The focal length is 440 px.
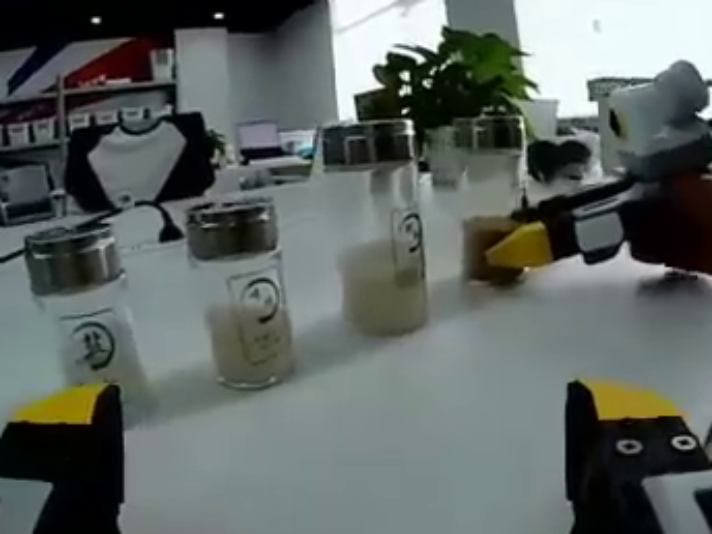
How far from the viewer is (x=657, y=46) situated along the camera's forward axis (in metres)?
1.645

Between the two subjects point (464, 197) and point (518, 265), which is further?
point (464, 197)

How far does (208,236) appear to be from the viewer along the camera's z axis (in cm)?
19.0

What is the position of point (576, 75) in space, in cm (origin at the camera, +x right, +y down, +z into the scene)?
(129.6, -106.0, 211.1)

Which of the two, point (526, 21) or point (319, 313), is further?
point (526, 21)

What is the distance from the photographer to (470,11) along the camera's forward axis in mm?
2549

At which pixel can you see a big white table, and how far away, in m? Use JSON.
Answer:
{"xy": [354, 468], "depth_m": 0.149}

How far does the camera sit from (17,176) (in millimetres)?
3377

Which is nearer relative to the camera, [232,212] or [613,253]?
[232,212]

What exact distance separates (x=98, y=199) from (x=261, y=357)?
116.0 centimetres

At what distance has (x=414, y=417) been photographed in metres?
0.178

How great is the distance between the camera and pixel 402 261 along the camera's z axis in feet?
0.810

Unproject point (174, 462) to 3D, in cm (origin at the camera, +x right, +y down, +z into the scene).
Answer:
(-7.0, 8.1, 15.1)

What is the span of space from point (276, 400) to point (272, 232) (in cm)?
8.0

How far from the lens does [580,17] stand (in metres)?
1.958

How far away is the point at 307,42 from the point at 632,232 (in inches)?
197.48

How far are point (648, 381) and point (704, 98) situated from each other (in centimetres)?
18.6

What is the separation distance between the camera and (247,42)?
16.334 feet
